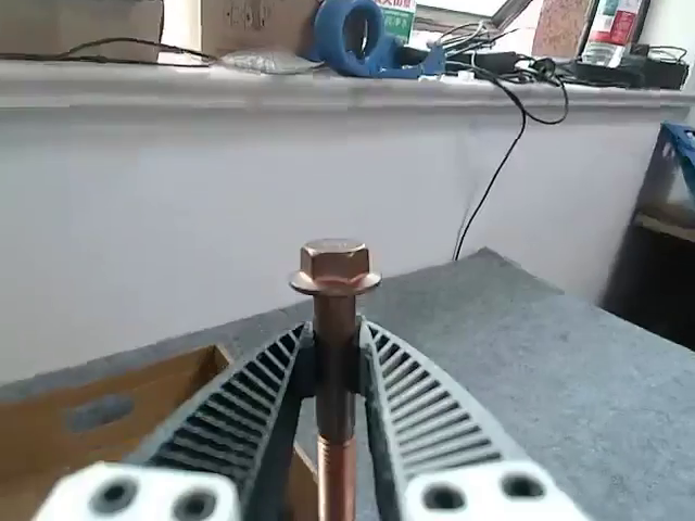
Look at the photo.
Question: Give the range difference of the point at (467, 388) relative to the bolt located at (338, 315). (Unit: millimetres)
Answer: 363

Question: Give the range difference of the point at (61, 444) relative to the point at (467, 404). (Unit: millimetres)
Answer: 252

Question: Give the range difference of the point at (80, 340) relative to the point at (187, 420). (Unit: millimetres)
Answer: 356

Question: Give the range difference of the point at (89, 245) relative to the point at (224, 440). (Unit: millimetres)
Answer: 332

